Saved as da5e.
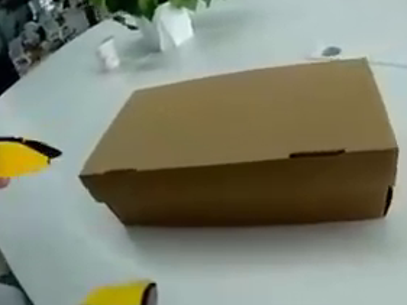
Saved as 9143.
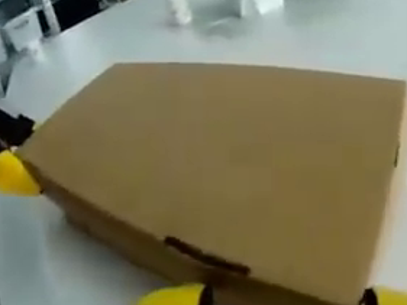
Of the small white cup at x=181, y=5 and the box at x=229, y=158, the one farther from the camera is the small white cup.
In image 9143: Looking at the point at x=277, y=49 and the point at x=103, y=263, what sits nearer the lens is the point at x=103, y=263.
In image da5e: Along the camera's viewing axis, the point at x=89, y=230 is 37.0 centimeters out.
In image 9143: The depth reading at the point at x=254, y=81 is 19.4 centimeters.
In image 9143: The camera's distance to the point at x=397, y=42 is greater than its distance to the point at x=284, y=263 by 29.5 centimeters.
